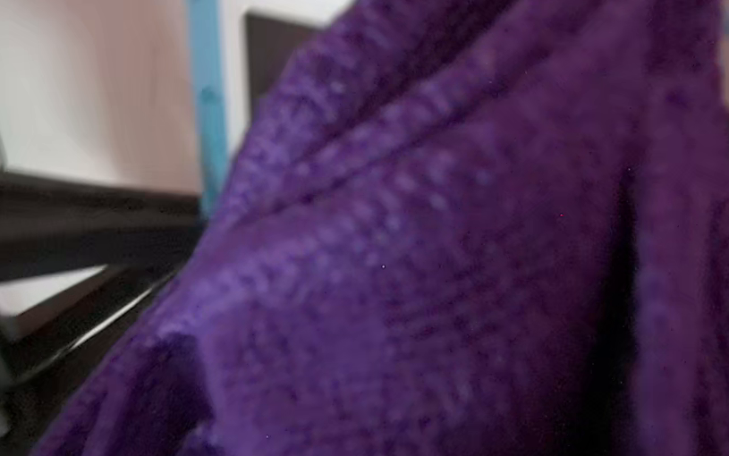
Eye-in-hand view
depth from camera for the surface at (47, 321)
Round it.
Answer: About 17 cm
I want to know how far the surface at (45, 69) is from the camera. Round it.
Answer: About 28 cm
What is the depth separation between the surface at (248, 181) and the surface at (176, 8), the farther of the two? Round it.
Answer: About 12 cm
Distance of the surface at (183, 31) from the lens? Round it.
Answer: About 19 cm
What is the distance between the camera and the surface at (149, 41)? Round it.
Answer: About 20 cm
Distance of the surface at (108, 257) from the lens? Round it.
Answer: About 15 cm
